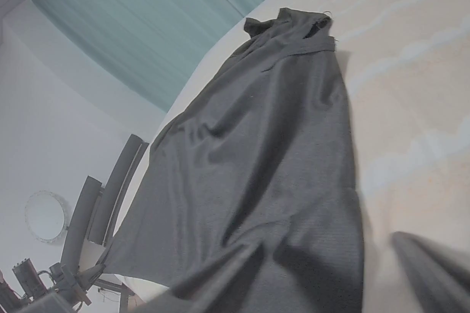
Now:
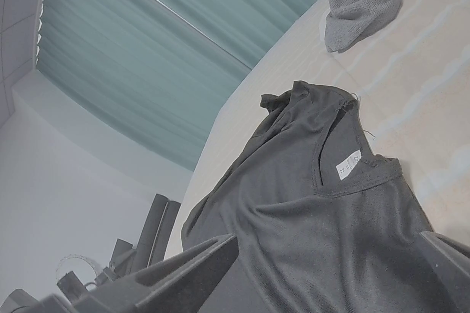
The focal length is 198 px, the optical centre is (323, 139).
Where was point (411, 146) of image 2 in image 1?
[369, 45]
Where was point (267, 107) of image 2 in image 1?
[250, 31]
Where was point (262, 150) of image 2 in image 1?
[236, 68]
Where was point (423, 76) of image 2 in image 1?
[396, 0]
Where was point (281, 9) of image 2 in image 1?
out of view
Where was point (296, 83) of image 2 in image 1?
[281, 10]
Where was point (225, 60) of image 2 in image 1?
[220, 4]
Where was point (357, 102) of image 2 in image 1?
[331, 20]
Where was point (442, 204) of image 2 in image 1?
[387, 83]
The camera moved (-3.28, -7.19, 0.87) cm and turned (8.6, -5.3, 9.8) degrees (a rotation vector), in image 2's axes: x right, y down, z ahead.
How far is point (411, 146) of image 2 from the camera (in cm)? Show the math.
Same point in image 1: (369, 45)
Lens distortion: too large to triangulate
Depth ~ 16.4 cm
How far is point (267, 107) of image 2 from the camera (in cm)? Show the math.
Same point in image 1: (250, 31)
Lens distortion: too large to triangulate
Depth ~ 40.4 cm
